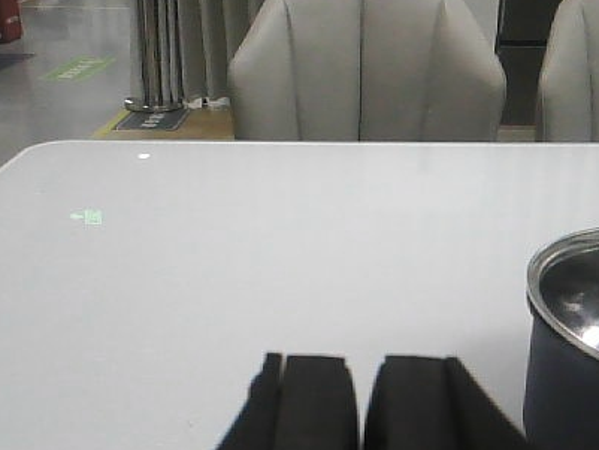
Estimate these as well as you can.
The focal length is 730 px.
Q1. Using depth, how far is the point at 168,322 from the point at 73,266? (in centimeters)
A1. 12.4 centimeters

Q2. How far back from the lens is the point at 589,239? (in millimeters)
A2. 403 millimeters

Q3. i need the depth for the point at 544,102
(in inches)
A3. 48.0 inches

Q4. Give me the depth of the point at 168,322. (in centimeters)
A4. 51.1 centimeters

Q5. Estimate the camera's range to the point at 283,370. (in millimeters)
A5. 110 millimeters

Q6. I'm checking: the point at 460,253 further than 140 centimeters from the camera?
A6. no

